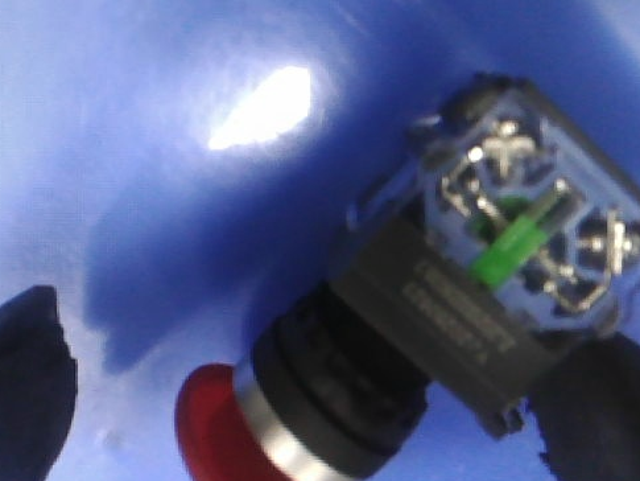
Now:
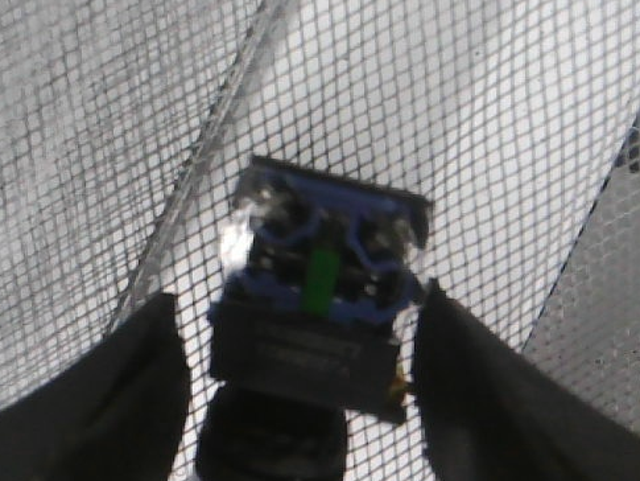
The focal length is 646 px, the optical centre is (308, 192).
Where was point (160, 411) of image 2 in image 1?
on the gripper
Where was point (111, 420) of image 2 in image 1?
on the gripper
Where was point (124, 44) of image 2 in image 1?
out of view
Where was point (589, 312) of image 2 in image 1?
out of view
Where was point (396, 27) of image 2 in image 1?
out of view
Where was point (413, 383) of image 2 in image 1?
on the gripper
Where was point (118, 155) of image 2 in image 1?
out of view
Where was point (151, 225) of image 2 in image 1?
out of view
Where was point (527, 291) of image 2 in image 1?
out of view
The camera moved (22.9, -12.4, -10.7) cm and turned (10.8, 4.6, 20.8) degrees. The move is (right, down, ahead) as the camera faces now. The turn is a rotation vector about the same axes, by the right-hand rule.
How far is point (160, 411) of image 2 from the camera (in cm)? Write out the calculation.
Same point in image 1: it moves with the camera, so can't triangulate
Depth ≈ 10.1 cm
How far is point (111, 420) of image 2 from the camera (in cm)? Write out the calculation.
Same point in image 1: it moves with the camera, so can't triangulate
Depth ≈ 8.1 cm
